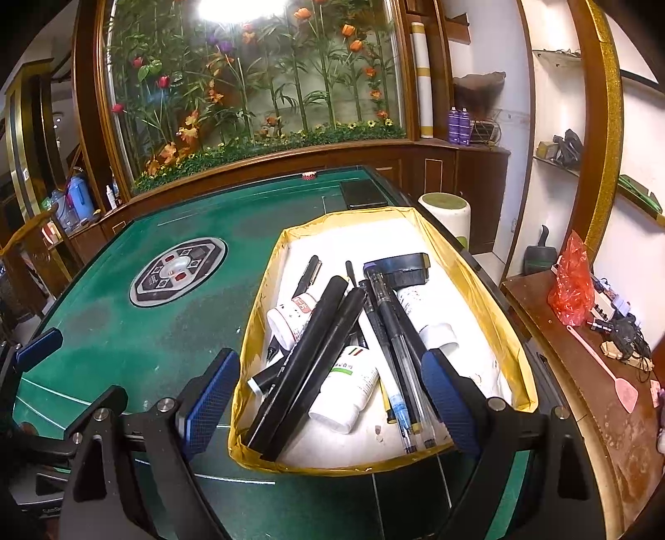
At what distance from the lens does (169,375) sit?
208mm

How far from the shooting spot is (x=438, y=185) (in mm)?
1309

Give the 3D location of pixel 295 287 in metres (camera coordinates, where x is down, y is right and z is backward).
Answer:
(0.009, -0.041, -0.288)

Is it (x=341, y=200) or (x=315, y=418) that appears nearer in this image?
(x=315, y=418)

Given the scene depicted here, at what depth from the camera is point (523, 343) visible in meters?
0.183

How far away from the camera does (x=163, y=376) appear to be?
206mm

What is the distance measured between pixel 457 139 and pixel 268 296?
1.429 m

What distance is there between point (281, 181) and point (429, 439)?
697 millimetres

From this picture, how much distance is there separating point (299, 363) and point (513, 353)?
0.145 m

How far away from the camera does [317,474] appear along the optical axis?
10.7 cm

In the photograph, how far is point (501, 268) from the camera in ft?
4.546

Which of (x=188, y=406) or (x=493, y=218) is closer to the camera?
(x=188, y=406)

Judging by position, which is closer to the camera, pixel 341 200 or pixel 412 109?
pixel 341 200

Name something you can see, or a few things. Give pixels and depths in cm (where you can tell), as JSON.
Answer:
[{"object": "wooden side table", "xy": [590, 374]}, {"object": "dark phone", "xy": [362, 193], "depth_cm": 50.0}, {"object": "yellow-rimmed tray", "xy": [475, 296], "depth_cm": 19.3}, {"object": "white stool", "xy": [447, 214], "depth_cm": 104.2}, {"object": "black block", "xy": [410, 268], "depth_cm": 21.7}]

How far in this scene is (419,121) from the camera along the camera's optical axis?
1.216 metres

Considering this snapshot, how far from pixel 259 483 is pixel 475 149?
155.6cm

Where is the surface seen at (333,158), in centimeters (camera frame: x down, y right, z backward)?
(-64.7, 1.5, -125.4)

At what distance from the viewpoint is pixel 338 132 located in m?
1.252
